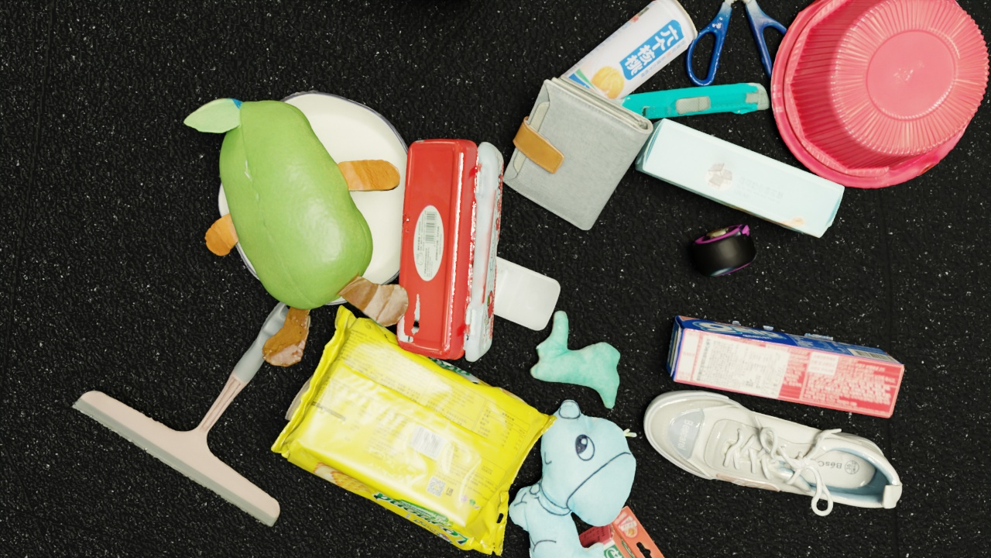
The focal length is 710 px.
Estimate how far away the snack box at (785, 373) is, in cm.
68.8
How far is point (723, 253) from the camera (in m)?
0.66
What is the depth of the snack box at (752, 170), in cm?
65.5
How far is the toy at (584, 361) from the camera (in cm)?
72.2
